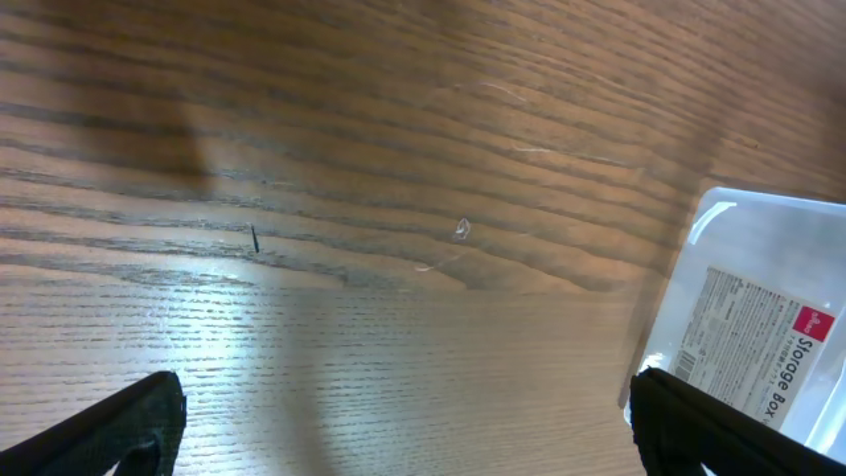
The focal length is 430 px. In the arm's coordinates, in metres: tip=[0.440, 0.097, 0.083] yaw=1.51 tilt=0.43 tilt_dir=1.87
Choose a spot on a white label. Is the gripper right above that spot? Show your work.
White label: at (756, 332)
Spot straight below the gripper: (334, 256)
Gap right in the picture ≈ 0.186 m
Gap up in the picture ≈ -0.042 m
Picture right, in the arm's axes = (cos(yaw), sin(yaw)) = (cos(1.51), sin(1.51)) = (0.061, 0.998)
Picture up, in the arm's axes = (-sin(yaw), cos(yaw)) = (-0.998, 0.061)
Move = gap right × picture right + gap up × picture up = 0.186 × (0.061, 0.998) + (-0.042) × (-0.998, 0.061) = (0.053, 0.183) m
Target = tip + move = (0.440, 0.097) + (0.053, 0.183) = (0.493, 0.280) m
Distance to move = √(0.053² + 0.183²) = 0.191 m
Lined up (within 0.02 m)? 0.191 ≥ 0.02, so no
